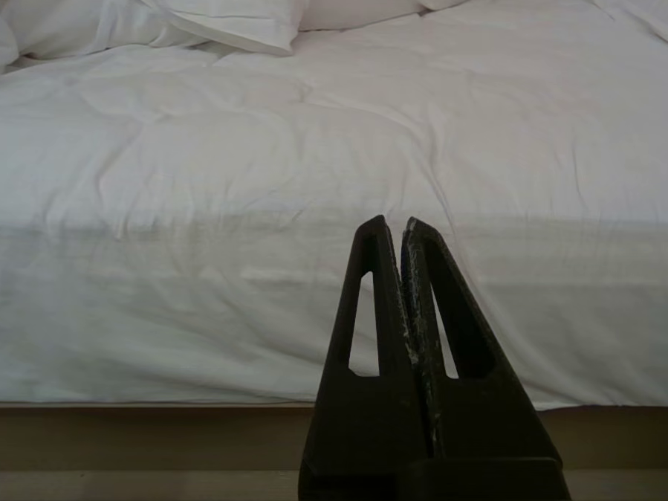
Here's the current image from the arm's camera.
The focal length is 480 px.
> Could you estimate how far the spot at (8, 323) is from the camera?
Approx. 492mm.
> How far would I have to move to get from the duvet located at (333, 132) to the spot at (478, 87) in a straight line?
Approx. 210mm.
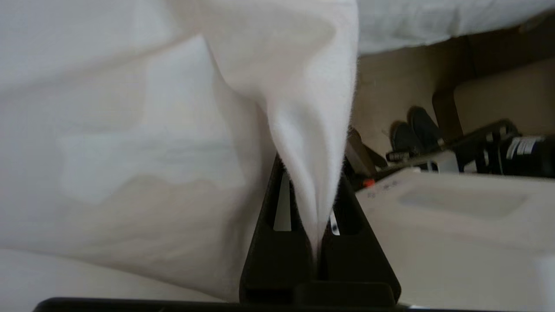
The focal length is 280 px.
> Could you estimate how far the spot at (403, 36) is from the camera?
Approx. 610mm.
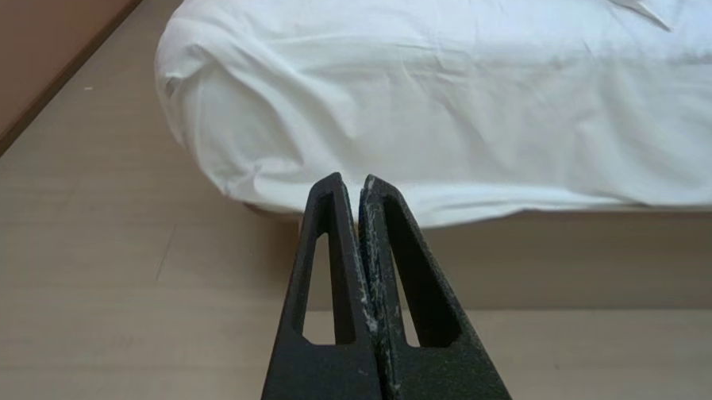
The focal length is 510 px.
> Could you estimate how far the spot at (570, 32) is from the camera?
Approx. 660mm.
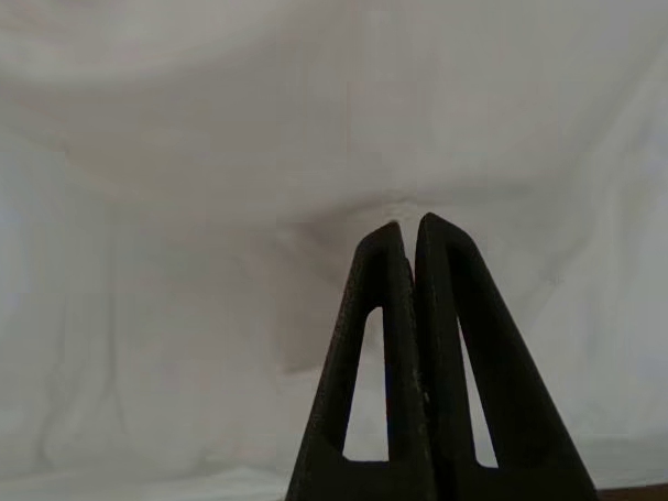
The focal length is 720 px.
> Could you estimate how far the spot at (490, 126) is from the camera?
Approx. 201mm.
